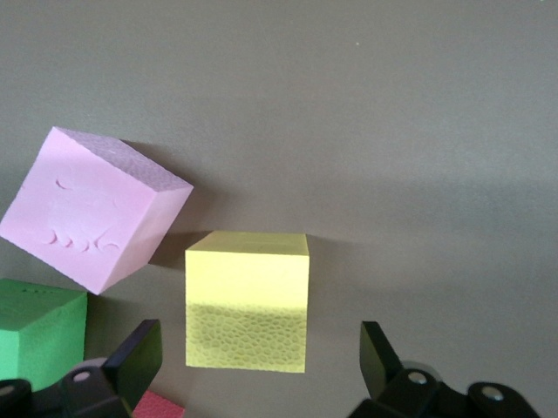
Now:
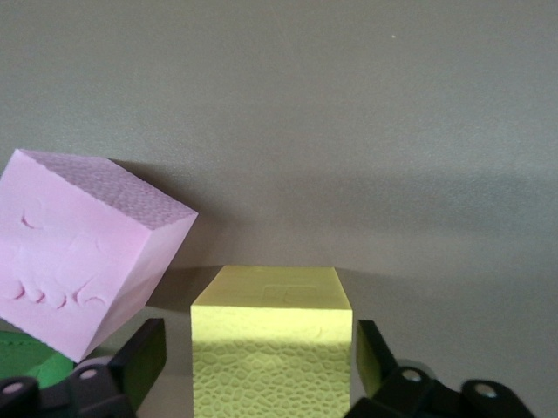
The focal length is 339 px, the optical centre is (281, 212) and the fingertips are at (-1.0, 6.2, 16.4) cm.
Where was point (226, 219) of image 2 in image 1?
[216, 191]
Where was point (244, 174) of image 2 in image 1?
[232, 155]
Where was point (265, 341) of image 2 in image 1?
[242, 281]
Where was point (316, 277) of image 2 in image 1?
[288, 238]
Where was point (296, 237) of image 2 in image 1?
[275, 208]
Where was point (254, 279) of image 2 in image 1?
[237, 238]
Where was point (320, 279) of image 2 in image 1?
[291, 239]
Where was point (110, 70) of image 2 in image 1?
[122, 66]
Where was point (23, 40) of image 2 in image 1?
[50, 38]
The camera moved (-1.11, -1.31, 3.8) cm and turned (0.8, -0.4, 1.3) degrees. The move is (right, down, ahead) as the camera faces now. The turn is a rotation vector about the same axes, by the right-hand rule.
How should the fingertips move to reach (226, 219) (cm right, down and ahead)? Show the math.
Match in image 1: (216, 191)
Lens distortion: small
Corrected for the turn = (216, 191) rotated by (-0.8, 0.4, -1.3) degrees = (218, 197)
Disparity in y = 197 − 219 = -22 px
Pixels from centre = 197 − 212 = -15 px
Depth = (focal length × move down − pixels from centre × move ahead) ÷ disparity = (339 × (-1.31) − (-15) × 3.8) ÷ (-22) = (-444.09 − (-57)) ÷ (-22) = -387.09 ÷ (-22) = 17.6 cm
Right of the camera = (x − centre x) × depth ÷ focal length = (226 − 281) × 17.6 ÷ 339 = -2.9 cm
Down from the camera = (y − centre y) × depth ÷ focal length = (219 − 212) × 17.6 ÷ 339 = 0.4 cm
Offset = (right, down, depth) − fingertips = (-2.9, 0.4, 17.6) − (-1.0, 6.2, 16.4) = (-1.9, -5.8, 1.2) cm
Between the fingers? no
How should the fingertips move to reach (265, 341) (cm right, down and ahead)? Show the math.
Match in image 1: (242, 281)
Lens distortion: small
Corrected for the turn = (242, 281) rotated by (-0.8, 0.4, -1.3) degrees = (246, 287)
Disparity in y = 287 − 341 = -54 px
Pixels from centre = 287 − 212 = 75 px
Depth = (focal length × move down − pixels from centre × move ahead) ÷ disparity = (339 × (-1.31) − 75 × 3.8) ÷ (-54) = (-444.09 − 285) ÷ (-54) = -729.09 ÷ (-54) = 13.5 cm
Right of the camera = (x − centre x) × depth ÷ focal length = (265 − 281) × 13.5 ÷ 339 = -0.6 cm
Down from the camera = (y − centre y) × depth ÷ focal length = (341 − 212) × 13.5 ÷ 339 = 5.1 cm
Offset = (right, down, depth) − fingertips = (-0.6, 5.1, 13.5) − (-1.0, 6.2, 16.4) = (0.4, -1.1, -2.9) cm
Between the fingers? maybe
